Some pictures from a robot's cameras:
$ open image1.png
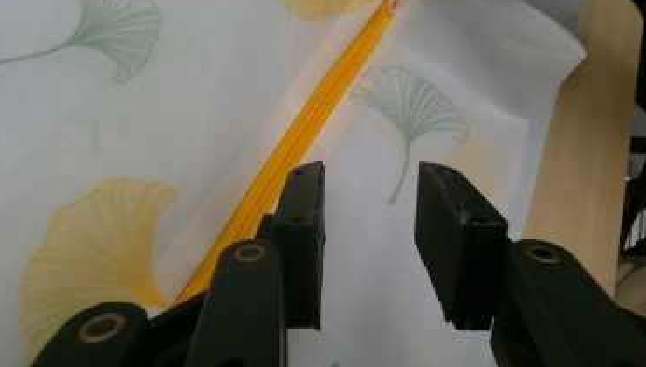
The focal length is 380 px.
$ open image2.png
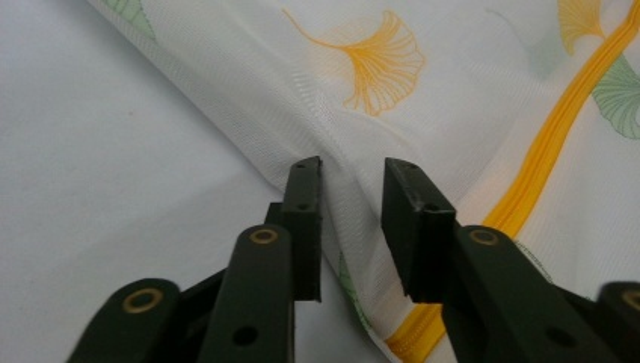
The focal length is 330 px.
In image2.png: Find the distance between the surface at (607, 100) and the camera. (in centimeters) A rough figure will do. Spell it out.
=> Sixteen centimetres.
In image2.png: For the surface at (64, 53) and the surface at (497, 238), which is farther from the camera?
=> The surface at (64, 53).
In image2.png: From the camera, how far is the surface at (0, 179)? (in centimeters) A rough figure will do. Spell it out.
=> Nine centimetres.
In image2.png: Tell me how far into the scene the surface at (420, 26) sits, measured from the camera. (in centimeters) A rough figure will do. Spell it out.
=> Fifteen centimetres.
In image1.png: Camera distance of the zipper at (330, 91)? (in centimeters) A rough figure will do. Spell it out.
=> Sixteen centimetres.
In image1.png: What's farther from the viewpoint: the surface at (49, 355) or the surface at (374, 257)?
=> The surface at (374, 257).
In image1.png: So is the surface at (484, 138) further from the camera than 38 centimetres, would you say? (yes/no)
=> No.
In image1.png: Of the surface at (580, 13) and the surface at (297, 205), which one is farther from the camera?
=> The surface at (580, 13).
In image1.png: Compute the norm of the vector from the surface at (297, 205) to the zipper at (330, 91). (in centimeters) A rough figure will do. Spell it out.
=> Nine centimetres.
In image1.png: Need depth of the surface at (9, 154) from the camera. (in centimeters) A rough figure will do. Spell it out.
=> Twelve centimetres.
